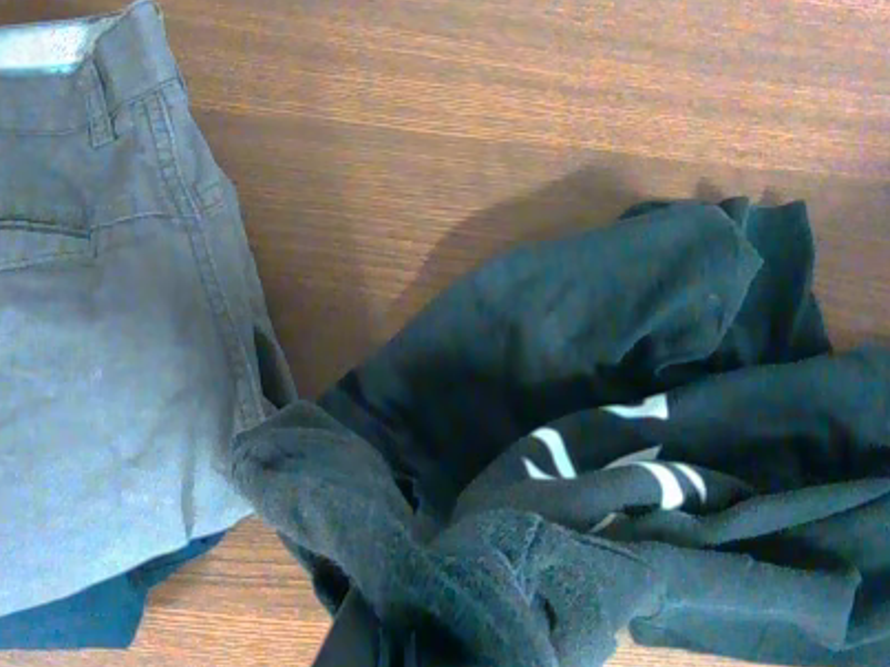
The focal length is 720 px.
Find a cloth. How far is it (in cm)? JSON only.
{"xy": [604, 462], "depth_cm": 36.0}
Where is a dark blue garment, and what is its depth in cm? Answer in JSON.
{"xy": [91, 619], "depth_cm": 32.0}
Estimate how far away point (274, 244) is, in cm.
40.9
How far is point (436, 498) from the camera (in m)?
0.370
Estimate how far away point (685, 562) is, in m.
0.340
